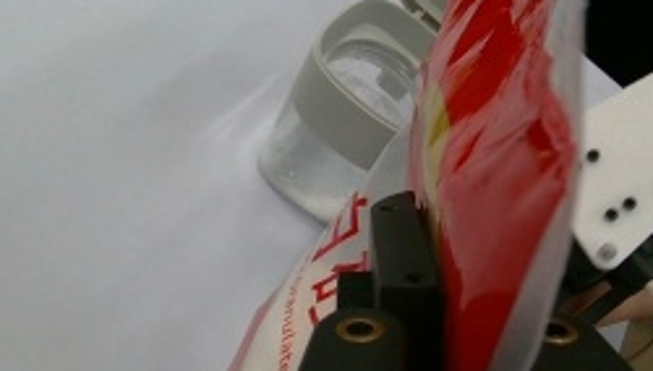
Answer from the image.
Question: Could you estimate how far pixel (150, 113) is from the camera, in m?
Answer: Approx. 0.339 m

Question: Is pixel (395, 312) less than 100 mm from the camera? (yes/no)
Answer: Yes

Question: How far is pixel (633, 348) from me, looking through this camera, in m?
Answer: Approx. 0.423 m

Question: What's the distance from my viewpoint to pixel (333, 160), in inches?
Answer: Approx. 11.4 in

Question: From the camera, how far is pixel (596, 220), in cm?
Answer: Approx. 20.2 cm

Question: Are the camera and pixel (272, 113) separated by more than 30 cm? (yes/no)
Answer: Yes

